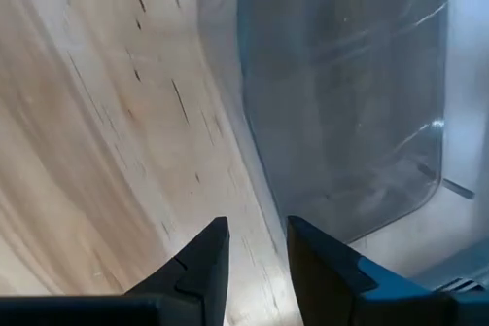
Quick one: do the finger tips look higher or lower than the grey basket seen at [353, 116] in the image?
In the image, the finger tips appear lower than the grey basket seen at [353, 116].
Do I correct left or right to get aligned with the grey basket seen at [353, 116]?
Confirmed: right.
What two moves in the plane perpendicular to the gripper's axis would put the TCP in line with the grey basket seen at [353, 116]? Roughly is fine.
Move 57 mm to the right and 25 mm up.
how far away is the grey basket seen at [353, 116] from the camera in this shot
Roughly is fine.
Approximately 175 mm.
